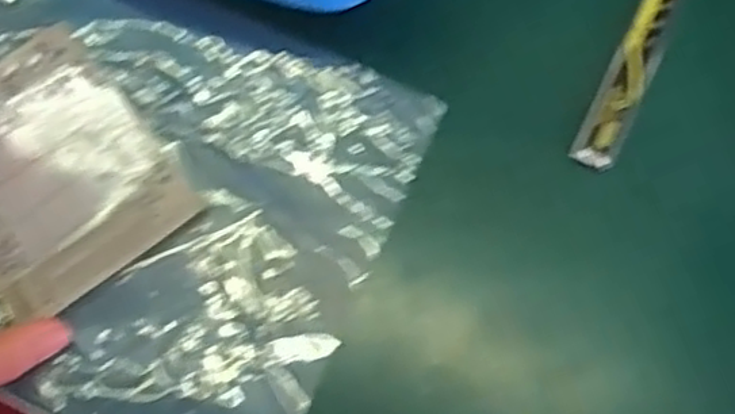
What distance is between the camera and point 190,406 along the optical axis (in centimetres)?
34.7

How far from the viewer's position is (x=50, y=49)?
1.245 feet

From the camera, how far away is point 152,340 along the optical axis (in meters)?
0.357

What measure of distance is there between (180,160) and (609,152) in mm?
184

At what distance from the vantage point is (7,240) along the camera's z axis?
1.188ft

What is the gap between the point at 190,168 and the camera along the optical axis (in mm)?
373

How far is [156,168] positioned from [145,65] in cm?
4.8

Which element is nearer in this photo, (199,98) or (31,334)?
(31,334)

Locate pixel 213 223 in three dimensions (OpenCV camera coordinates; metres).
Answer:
(-0.065, 0.007, 0.367)

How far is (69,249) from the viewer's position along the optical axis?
36.1 cm

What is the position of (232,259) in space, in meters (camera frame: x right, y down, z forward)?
(-0.057, 0.022, 0.367)

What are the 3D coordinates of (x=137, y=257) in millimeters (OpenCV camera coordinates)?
(-95, 21, 361)

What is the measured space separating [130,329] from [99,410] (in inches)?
1.33

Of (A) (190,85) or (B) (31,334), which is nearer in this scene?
(B) (31,334)

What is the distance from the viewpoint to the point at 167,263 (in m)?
0.365

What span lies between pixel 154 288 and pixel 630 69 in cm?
22.5

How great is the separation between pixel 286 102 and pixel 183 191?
0.060 m

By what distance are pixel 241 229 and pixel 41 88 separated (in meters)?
0.107

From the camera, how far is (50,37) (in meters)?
0.380

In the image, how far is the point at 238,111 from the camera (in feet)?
1.255
